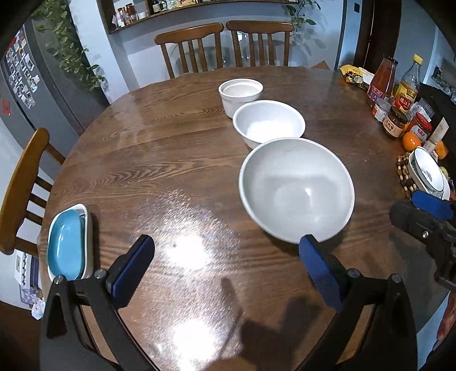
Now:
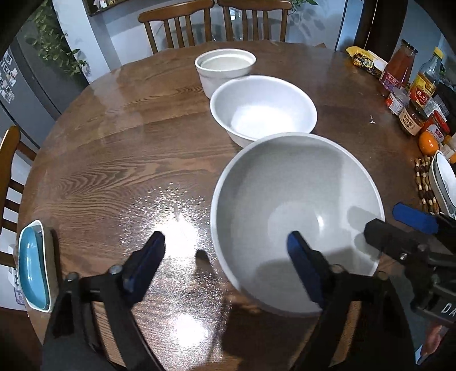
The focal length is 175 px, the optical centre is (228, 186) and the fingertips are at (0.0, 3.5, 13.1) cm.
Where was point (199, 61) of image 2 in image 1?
[221, 88]
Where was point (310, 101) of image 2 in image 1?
[301, 116]
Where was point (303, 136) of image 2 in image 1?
[294, 139]
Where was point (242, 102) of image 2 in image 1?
[254, 119]
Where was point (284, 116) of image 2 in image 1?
[282, 126]
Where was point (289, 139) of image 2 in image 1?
[284, 141]
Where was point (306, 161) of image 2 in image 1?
[297, 156]
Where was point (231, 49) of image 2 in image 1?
[244, 79]
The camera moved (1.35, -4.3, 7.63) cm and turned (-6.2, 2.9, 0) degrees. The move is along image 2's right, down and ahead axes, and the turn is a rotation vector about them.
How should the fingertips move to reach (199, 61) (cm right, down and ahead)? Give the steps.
Match in image 1: (221, 88)
Lens distortion: too large to triangulate
Depth ≈ 19.7 cm
Right of the camera ≈ -4.1 cm
Down from the camera ≈ -17.6 cm
Offset = (right, down, depth) - fingertips = (-4.1, -17.6, 19.7) - (0.0, 3.5, 13.1) = (-4.1, -21.1, 6.6) cm
Would closing now pinch that exact spot? no
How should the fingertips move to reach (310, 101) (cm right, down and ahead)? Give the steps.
Match in image 1: (301, 116)
Lens distortion: large, but it has little effect on this depth
With the camera's turn undone = (301, 116) rotated by (6.2, -2.9, 0) degrees = (294, 95)
Disparity in x = 294 - 310 = -16 px
Pixels from centre = 294 - 228 = 66 px
Depth = (focal length · move right - pixels from centre · move ahead) / disparity = (175 · 1.35 - 66 · 7.63) / (-16) = (236.25 - 503.58) / (-16) = -267.33 / (-16) = 16.7 cm
Right of the camera ≈ 9.3 cm
Down from the camera ≈ -9.6 cm
Offset = (right, down, depth) - fingertips = (9.3, -9.6, 16.7) - (0.0, 3.5, 13.1) = (9.3, -13.1, 3.6) cm
Would closing now pinch that exact spot? no
